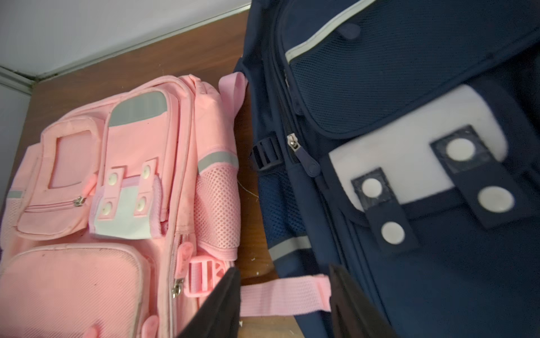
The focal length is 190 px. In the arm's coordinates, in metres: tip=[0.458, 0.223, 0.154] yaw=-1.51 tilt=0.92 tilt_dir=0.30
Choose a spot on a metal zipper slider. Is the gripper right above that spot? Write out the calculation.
Metal zipper slider: pixel (308, 162)
Spot straight below the gripper: (297, 270)
Error right in the image ≈ 0.018 m
Error up in the image ≈ 0.089 m
Image right, in the arm's axes = (cos(yaw), sin(yaw)) = (cos(-1.51), sin(-1.51)) = (0.061, -0.998)
Image up, in the arm's axes = (-sin(yaw), cos(yaw)) = (0.998, 0.061)
Move = error right × image right + error up × image up = 0.018 × (0.061, -0.998) + 0.089 × (0.998, 0.061) = (0.090, -0.013) m
New position = tip + move = (0.458, 0.223) + (0.090, -0.013) = (0.548, 0.210) m
Distance to move = √(0.090² + (-0.013)²) = 0.091 m
Lined up (within 0.02 m)? 0.091 ≥ 0.02, so no
